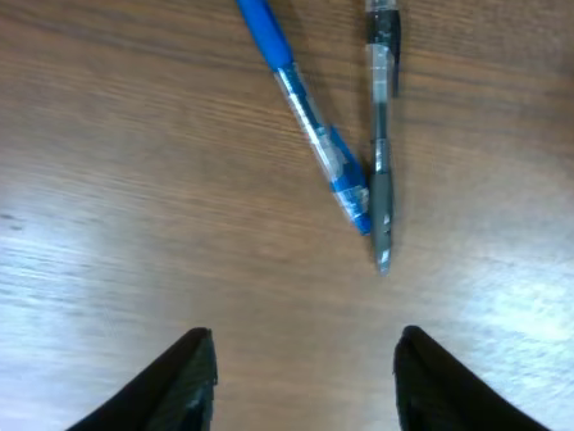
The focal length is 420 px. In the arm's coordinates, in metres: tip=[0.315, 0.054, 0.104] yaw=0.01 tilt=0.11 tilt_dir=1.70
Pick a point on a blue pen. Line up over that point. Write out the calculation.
Blue pen: at (341, 167)
Where the gripper would land: (311, 190)
Offset right in the image: about 0.013 m
Offset up in the image: about 0.013 m
Image right, in the arm's axes = (cos(yaw), sin(yaw)) = (cos(0.01), sin(0.01)) = (1.000, 0.010)
Image up, in the arm's axes = (-sin(yaw), cos(yaw)) = (-0.010, 1.000)
Move = offset right * image right + offset up * image up = 0.013 * (1.000, 0.010) + 0.013 * (-0.010, 1.000) = (0.013, 0.013) m
New position = tip + move = (0.315, 0.054) + (0.013, 0.013) = (0.328, 0.067) m
Length of the move = sqrt(0.013^2 + 0.013^2) = 0.018 m
Lined up before the move (within 0.02 m)? 0.018 < 0.02, so yes
